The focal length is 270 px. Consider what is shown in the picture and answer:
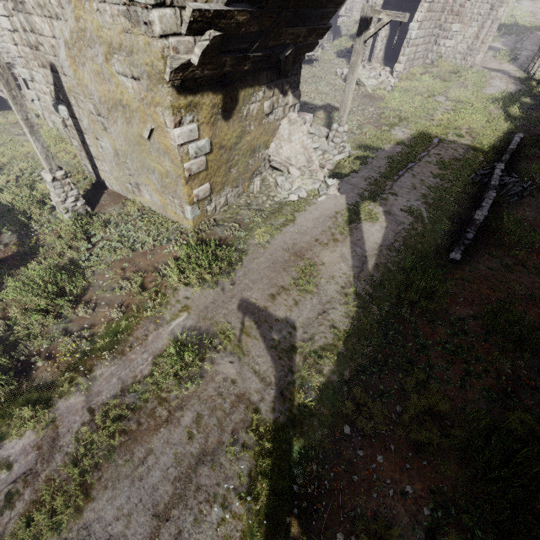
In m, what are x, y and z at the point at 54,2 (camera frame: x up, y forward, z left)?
(6.24, 6.31, 5.04)

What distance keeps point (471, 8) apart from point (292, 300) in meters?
25.4

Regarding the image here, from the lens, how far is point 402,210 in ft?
30.1

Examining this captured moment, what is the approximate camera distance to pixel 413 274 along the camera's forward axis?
24.9ft

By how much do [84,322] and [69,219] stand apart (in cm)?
446

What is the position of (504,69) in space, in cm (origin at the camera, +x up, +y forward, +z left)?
(1417, 1909, -1662)

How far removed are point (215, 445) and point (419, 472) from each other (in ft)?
11.7

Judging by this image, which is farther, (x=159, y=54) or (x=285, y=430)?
(x=159, y=54)

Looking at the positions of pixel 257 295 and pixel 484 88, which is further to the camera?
pixel 484 88

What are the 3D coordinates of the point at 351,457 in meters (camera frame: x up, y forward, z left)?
(-3.32, 4.78, -1.44)

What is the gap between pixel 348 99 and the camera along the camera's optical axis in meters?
10.4

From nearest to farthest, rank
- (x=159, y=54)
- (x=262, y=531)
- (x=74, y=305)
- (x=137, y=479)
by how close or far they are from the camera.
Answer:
(x=262, y=531), (x=137, y=479), (x=159, y=54), (x=74, y=305)

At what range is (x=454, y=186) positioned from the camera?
10281mm

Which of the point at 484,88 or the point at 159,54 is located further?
the point at 484,88

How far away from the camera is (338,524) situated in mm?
4199

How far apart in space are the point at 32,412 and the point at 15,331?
230cm

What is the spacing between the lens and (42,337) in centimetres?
641

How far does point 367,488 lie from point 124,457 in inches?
163

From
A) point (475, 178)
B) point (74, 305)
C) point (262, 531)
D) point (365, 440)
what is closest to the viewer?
point (262, 531)

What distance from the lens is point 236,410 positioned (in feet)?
16.8

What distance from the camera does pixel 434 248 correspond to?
26.9 ft

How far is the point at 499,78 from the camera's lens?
1812 centimetres

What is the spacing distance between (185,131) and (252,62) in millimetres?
2498
